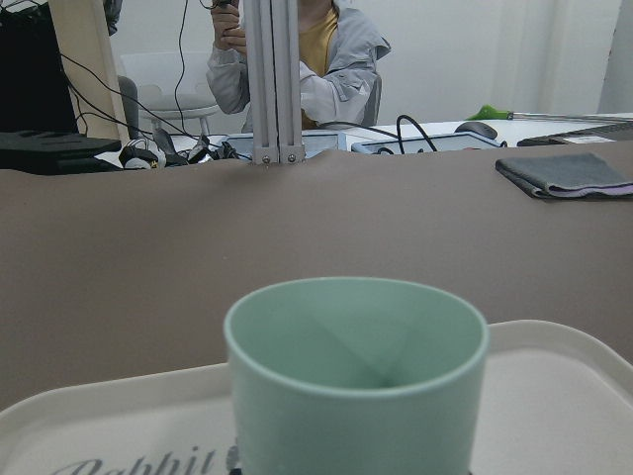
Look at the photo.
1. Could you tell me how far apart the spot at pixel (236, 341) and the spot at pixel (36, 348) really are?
About 195 millimetres.
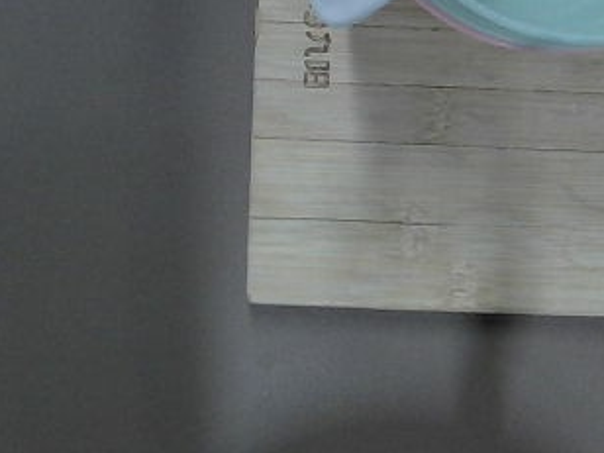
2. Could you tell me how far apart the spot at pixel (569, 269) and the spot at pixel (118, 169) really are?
About 181 millimetres.
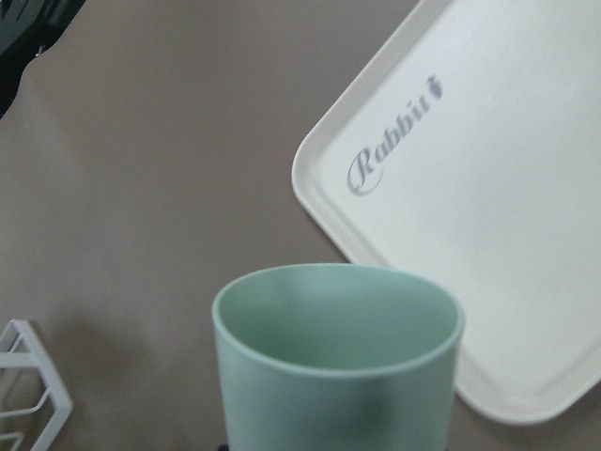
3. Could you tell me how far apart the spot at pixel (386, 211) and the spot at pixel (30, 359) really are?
About 358 millimetres.
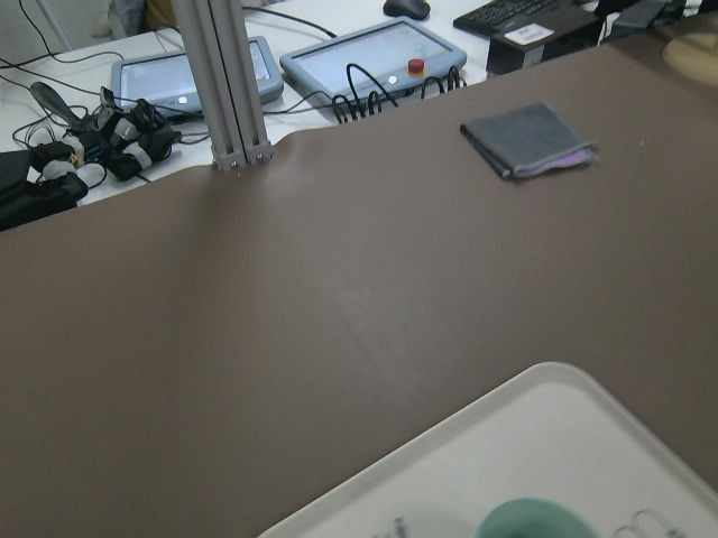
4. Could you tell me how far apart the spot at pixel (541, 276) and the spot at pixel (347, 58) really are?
About 643 millimetres.
